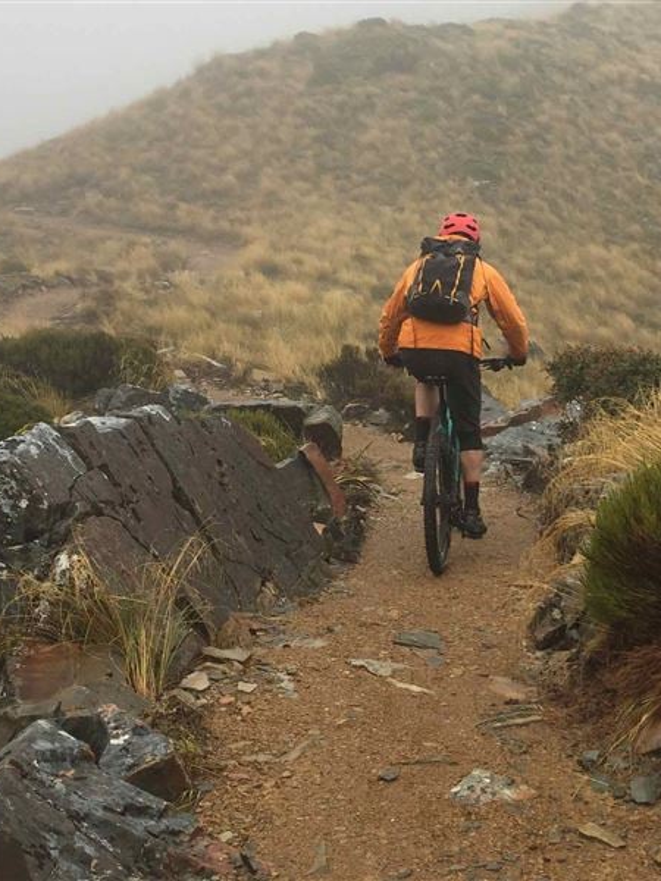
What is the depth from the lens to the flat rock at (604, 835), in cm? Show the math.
Edge pixels: (578, 825), (626, 845)
Real size across the view ≈ 18.3 cm
Size in pixels = √((626 − 578)² + (845 − 825)²) = 52 px
Focal length ≈ 1030 px
Depth = focal length × real size ÷ size in pixels = 1030 × 18.3 ÷ 52 = 362.5 cm
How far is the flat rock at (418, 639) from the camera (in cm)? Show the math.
Edge pixels: (392, 638), (443, 641)
Real size across the view ≈ 28.8 cm
Size in pixels = √((443 − 392)² + (641 − 638)²) = 51 px
Depth = focal length × real size ÷ size in pixels = 1030 × 28.8 ÷ 51 = 581.6 cm
